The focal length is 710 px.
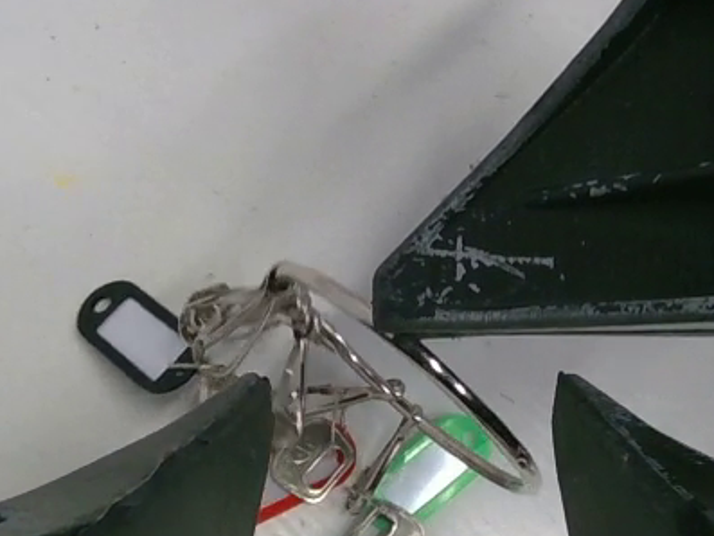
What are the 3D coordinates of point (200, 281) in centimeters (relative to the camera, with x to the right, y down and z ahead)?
(-5.1, 0.5, 23.5)

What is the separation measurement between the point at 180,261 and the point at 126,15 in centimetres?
9.6

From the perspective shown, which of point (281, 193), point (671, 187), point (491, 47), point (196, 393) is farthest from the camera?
point (491, 47)

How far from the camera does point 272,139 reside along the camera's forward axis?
26.0 cm

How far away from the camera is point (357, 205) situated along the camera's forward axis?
25.8 centimetres

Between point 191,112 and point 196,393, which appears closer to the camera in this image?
point 196,393

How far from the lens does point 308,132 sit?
0.265 metres

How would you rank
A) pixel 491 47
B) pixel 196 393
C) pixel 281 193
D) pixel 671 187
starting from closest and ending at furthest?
pixel 671 187 → pixel 196 393 → pixel 281 193 → pixel 491 47

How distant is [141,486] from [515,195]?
0.079 metres

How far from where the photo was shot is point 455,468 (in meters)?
0.232

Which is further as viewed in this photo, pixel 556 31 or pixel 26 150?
pixel 556 31

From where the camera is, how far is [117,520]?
7.6 centimetres

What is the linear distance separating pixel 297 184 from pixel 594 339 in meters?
0.125

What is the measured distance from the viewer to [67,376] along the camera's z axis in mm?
215

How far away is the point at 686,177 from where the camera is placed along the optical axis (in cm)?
11.1

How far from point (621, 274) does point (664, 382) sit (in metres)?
0.168

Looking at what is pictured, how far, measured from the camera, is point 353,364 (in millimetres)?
232

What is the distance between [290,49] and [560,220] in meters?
0.180

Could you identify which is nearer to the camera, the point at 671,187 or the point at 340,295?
the point at 671,187

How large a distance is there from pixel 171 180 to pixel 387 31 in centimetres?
11.0

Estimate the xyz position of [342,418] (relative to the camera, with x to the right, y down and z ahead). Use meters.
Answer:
(-0.004, 0.049, 0.229)

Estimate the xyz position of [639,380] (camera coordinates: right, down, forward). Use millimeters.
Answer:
(108, 43, 261)

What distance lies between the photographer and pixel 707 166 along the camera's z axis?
0.358 feet
